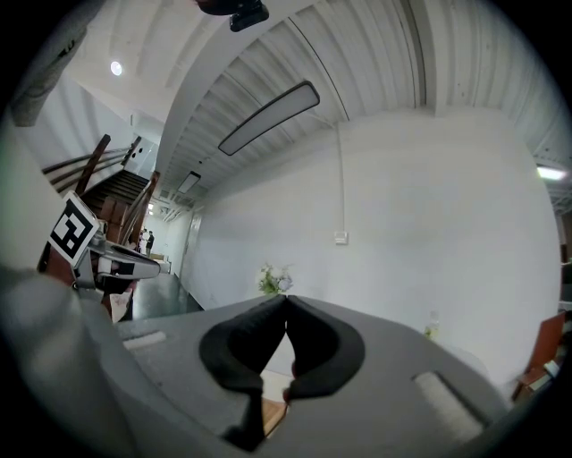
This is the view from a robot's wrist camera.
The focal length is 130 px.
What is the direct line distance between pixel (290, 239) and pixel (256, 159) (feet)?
5.1 feet.
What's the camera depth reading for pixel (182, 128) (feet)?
4.2 feet.
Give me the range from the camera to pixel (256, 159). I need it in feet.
6.7 feet.
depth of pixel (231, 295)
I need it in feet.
5.0 feet.
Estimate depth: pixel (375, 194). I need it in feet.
2.8 feet.
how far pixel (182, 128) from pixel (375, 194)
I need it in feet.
7.7 feet.
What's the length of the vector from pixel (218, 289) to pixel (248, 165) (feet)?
6.6 feet.
